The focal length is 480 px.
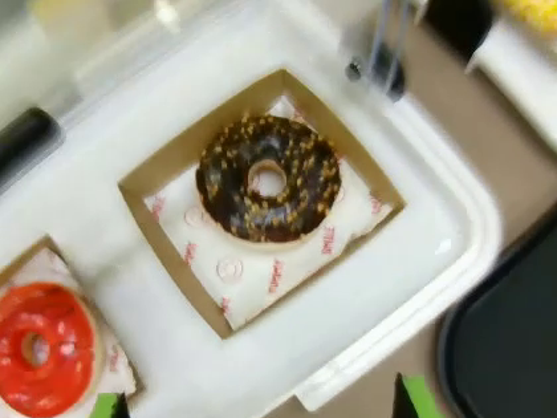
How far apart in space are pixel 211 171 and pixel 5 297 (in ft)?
0.549

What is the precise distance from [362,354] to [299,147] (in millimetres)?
136

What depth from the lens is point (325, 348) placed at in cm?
30.3

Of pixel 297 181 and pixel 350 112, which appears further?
pixel 350 112

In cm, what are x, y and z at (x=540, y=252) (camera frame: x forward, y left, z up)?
(31.7, -19.3, -2.8)

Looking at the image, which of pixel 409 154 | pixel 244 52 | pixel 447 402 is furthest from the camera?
pixel 244 52

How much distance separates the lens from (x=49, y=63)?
0.488 feet

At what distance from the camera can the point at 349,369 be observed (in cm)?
28.1

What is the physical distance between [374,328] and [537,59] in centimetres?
26.1

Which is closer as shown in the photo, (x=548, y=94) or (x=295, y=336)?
(x=295, y=336)

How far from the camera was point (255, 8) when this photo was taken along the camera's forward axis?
376mm

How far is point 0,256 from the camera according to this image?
332 millimetres

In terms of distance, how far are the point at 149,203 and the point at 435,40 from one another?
26.1 cm

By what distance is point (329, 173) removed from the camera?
0.304 meters

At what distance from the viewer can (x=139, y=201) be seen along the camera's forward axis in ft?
1.054

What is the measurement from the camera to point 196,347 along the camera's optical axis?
1.011 feet

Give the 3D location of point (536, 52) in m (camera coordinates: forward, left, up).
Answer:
(0.351, -0.218, 0.133)

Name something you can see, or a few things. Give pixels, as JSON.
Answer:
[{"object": "sprinkled dark chocolate ring donut", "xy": [268, 178]}]
